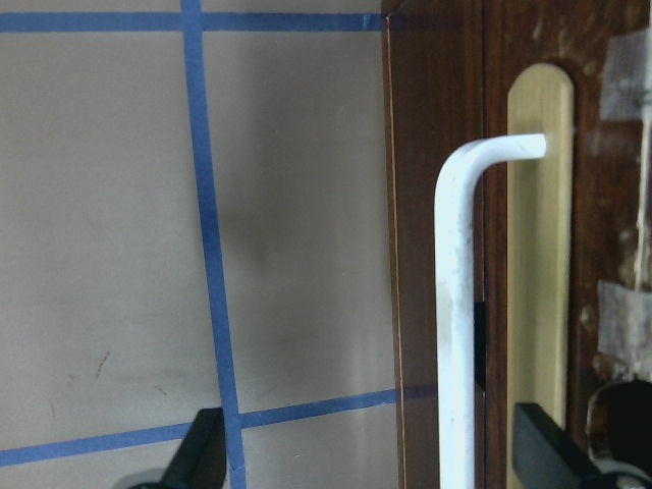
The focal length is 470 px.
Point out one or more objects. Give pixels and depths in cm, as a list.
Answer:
- white bar handle (455, 306): 14.4 cm

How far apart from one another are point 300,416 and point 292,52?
227 millimetres

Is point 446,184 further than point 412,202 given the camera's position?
No

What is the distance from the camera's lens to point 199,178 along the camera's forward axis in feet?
0.90

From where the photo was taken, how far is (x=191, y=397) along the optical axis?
29.4 cm

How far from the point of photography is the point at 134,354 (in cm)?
28.3

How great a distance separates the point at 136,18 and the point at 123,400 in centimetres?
22.0

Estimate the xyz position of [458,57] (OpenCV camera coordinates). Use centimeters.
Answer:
(5.5, -8.0, 19.9)

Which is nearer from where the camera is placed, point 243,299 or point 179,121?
point 179,121

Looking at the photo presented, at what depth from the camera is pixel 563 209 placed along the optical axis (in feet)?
0.45

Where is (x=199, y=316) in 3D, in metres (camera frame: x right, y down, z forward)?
(-0.079, 0.042, 0.287)

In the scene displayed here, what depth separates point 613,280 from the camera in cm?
12.7

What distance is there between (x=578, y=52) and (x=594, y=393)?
0.10 meters

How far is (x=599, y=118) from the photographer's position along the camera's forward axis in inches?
5.00

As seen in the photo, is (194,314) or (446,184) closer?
(446,184)

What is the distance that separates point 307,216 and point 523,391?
0.17 meters

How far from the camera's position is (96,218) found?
0.27 metres

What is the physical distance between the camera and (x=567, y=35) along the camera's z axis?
13.6 cm
